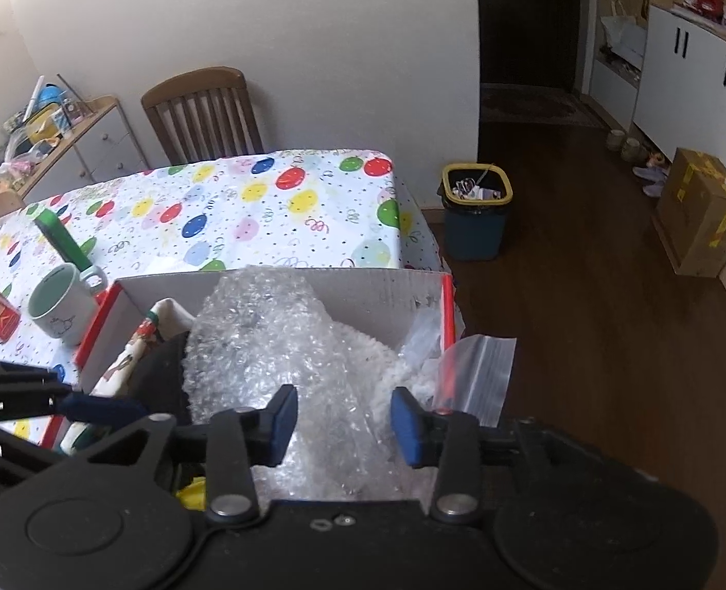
**Question:** Tell me: the spot at (630, 300) or the spot at (616, 220), which is nearer the camera?
**Answer:** the spot at (630, 300)

**Question:** Is the spot at (550, 8) more than 3.4 m from where the picture was taken?
**Answer:** no

**Question:** Need the farther of the spot at (22, 245) and the spot at (542, 59) from the camera.
**Answer:** the spot at (542, 59)

**Question:** From where the camera stands, is the spot at (438, 92) or the spot at (577, 84) closer?
**Answer:** the spot at (438, 92)

